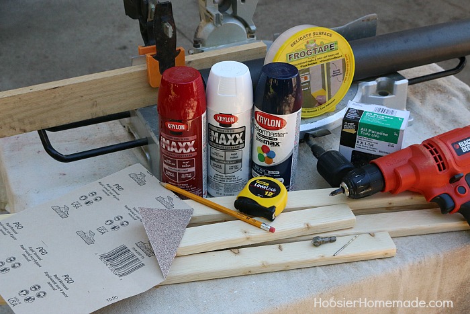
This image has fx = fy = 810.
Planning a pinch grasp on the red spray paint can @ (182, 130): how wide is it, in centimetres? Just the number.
6.5

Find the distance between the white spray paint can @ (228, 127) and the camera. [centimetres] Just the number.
115.4

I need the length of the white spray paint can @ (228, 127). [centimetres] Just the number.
19.3

